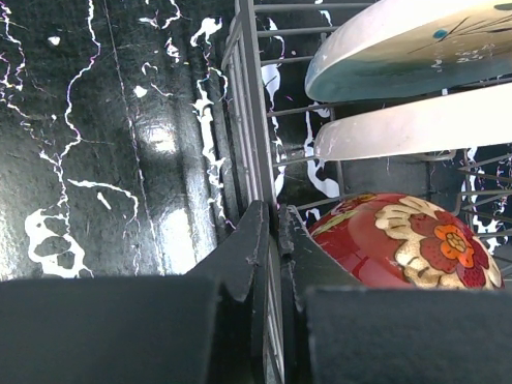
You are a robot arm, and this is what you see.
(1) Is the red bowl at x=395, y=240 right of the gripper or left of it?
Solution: Right
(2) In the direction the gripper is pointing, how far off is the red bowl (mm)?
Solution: About 6 millimetres
